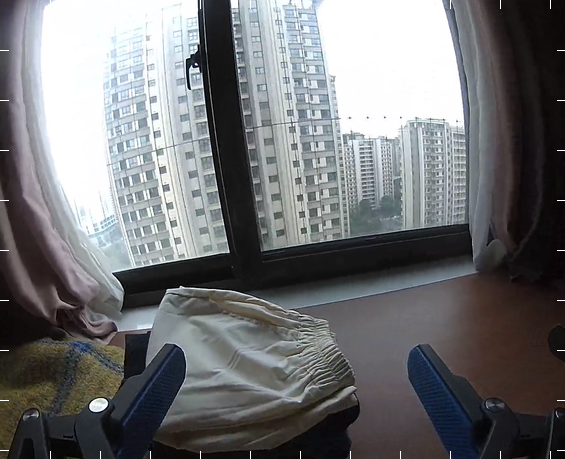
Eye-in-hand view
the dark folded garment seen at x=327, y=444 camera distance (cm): 24
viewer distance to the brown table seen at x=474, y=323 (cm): 47
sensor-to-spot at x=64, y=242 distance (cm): 57
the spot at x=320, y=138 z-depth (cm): 70
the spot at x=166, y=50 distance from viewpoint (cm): 61
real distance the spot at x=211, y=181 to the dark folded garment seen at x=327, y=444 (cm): 65
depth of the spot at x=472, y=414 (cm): 6
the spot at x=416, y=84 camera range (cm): 66
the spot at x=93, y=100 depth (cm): 61
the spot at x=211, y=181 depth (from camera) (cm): 73
